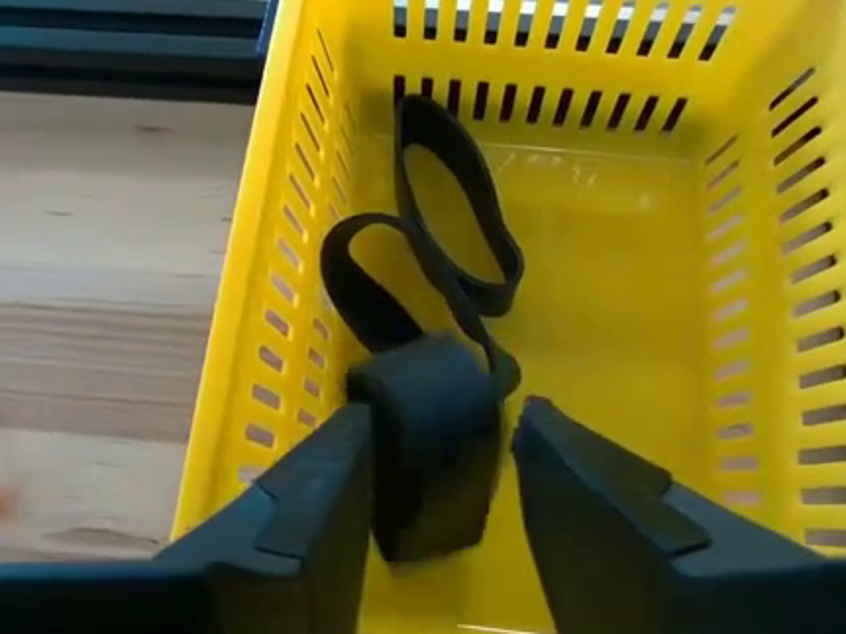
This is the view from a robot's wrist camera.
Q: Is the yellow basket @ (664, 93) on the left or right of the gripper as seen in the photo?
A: My answer: right.
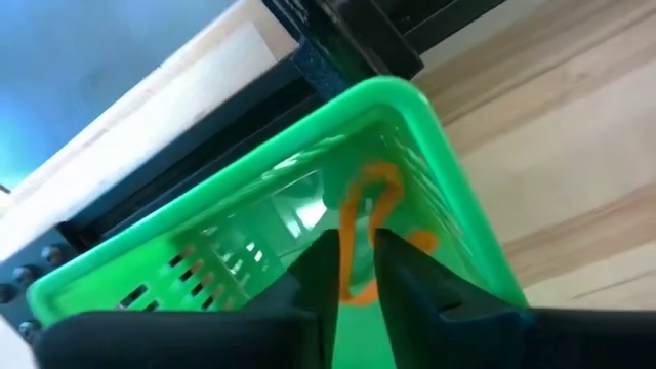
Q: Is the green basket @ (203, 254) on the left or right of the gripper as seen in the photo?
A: My answer: left.
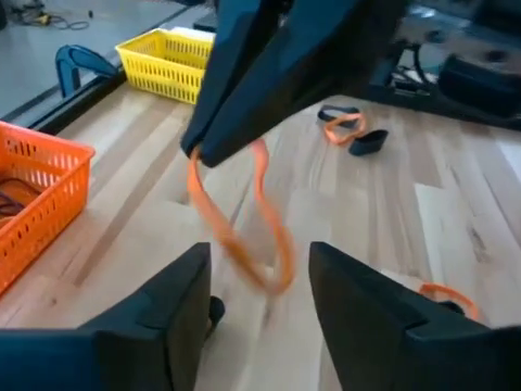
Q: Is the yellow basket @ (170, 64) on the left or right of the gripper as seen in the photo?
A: My answer: left.
